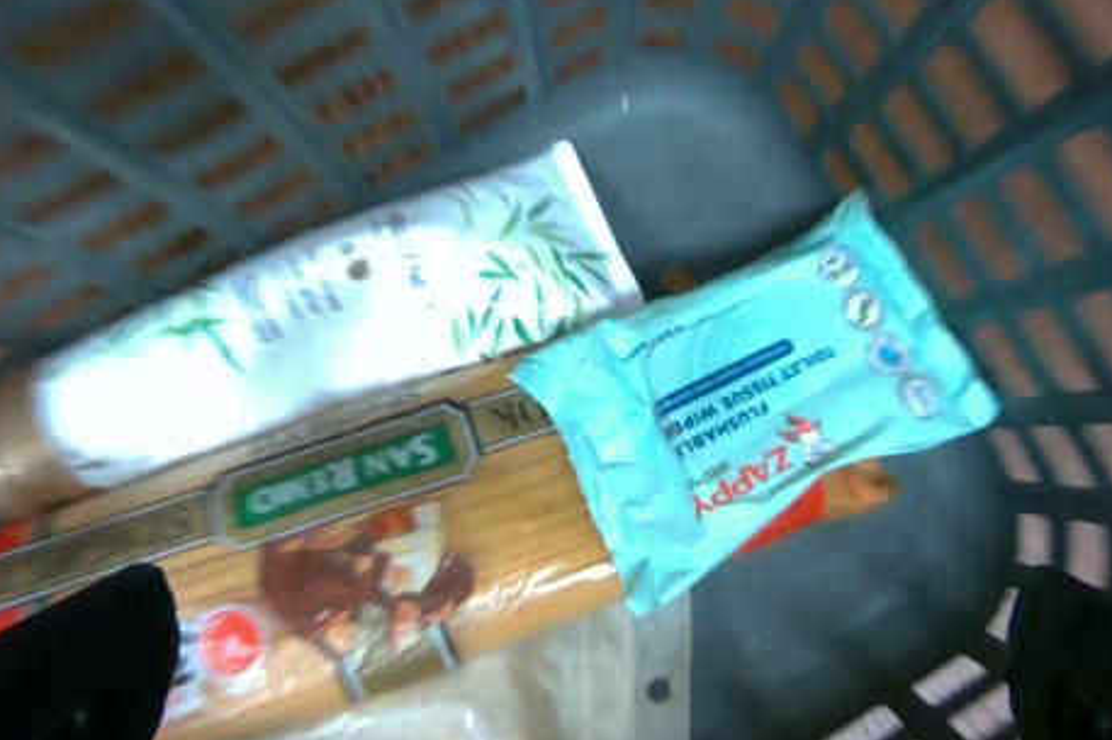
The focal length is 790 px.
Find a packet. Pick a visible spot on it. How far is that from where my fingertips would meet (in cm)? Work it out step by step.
Where the fingertips would meet: at (573, 611), depth ~ 9.5 cm
Packet: at (789, 373), depth ~ 23.2 cm
Forward = object depth - fingertip depth = 23.2 - 9.5 = 13.7 cm
Right of the fingertips ~ 6.2 cm
Down from the fingertips ~ -2.1 cm
Distance = sqrt(forward**2 + right**2 + down**2) = sqrt(13.7**2 + 6.2**2 + (-2.1)**2) = 15.2 cm
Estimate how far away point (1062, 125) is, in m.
0.17
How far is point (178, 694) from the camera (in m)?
0.22
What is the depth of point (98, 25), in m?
0.15
